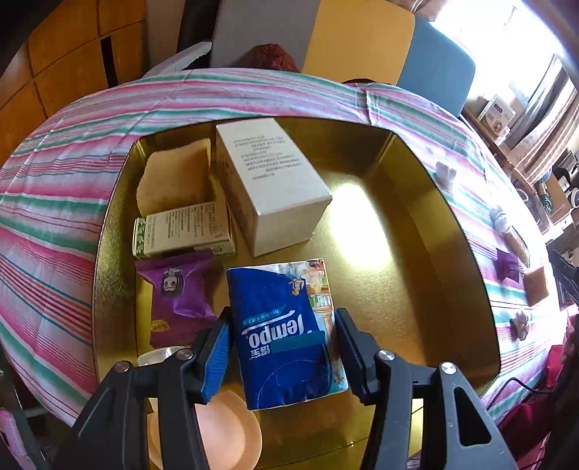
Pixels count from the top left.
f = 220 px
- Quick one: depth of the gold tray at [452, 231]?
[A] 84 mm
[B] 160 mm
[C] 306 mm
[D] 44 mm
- [B] 160 mm
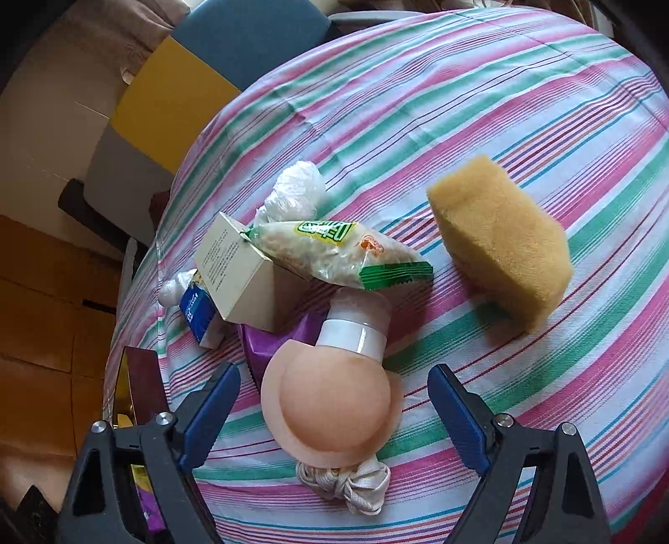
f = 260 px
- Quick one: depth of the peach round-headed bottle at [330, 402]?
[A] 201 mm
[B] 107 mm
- [B] 107 mm
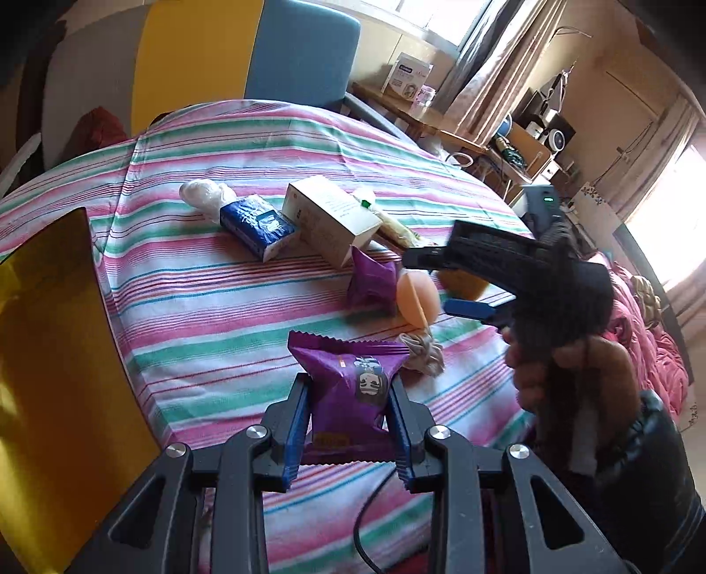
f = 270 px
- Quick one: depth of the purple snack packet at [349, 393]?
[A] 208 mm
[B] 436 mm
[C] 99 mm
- [C] 99 mm
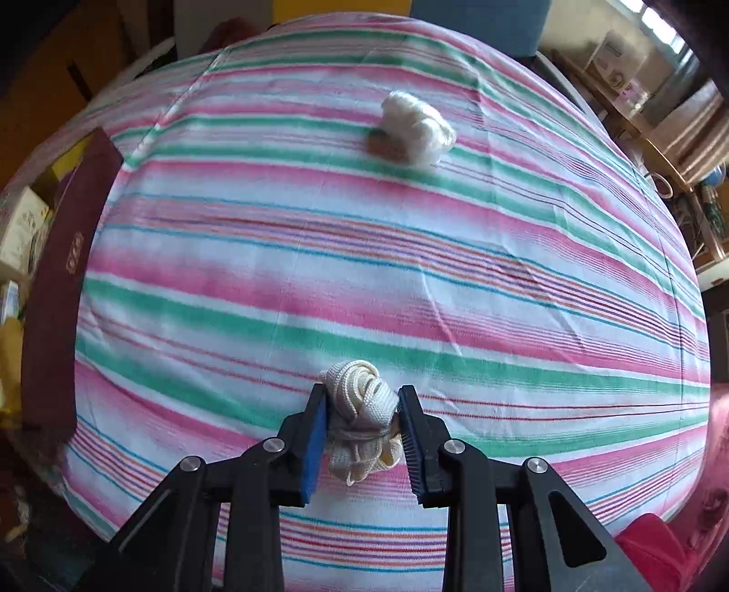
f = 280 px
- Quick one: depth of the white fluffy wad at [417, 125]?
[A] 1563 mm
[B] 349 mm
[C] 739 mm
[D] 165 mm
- [D] 165 mm
